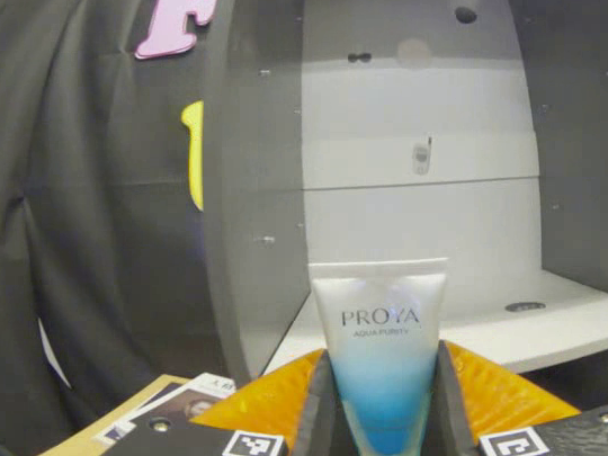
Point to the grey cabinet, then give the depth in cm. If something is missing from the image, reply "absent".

(384, 100), 51 cm

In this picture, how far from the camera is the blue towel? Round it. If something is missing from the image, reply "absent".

absent

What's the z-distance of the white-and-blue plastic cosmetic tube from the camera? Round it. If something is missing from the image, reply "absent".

13 cm.

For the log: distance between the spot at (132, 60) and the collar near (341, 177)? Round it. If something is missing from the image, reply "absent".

absent

